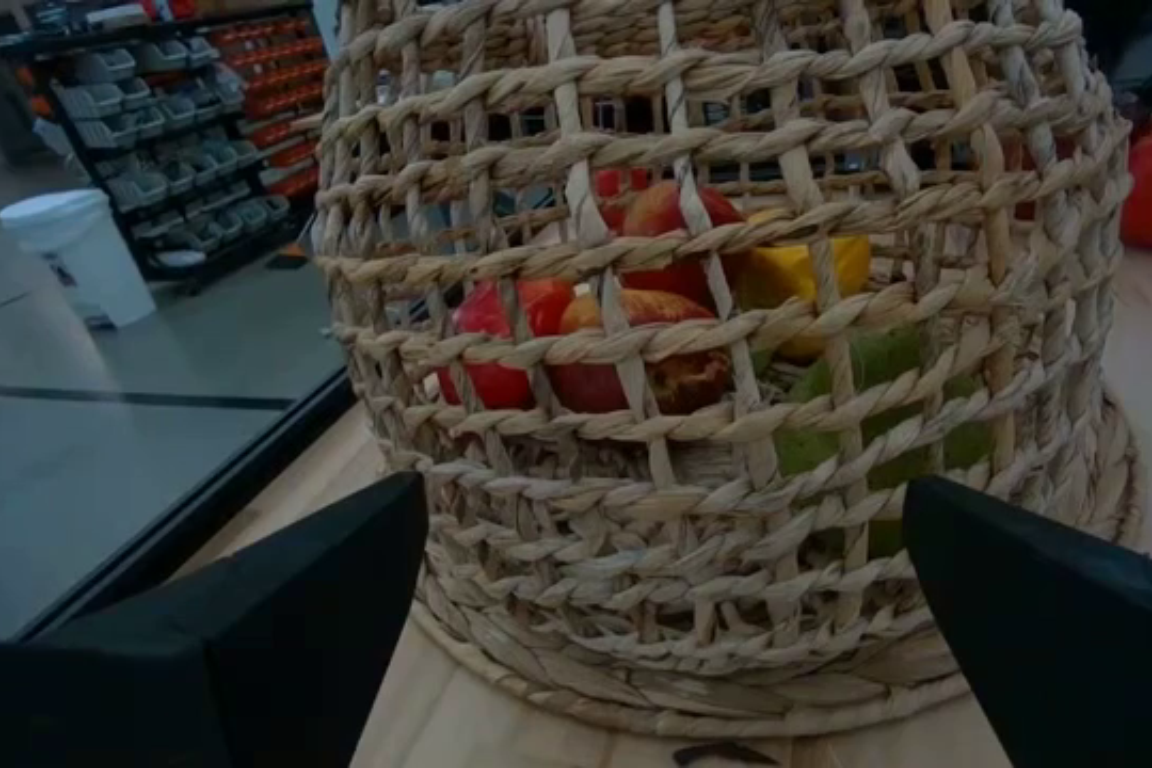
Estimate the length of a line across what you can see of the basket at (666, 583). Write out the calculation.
True size ≈ 24.9 cm
Opposite edges: (350, 369), (1099, 369)
Size in the image = 1099 - 350 = 749 px
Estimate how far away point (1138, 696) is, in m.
0.067
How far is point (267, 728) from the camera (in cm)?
6.5
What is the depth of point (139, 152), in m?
3.723
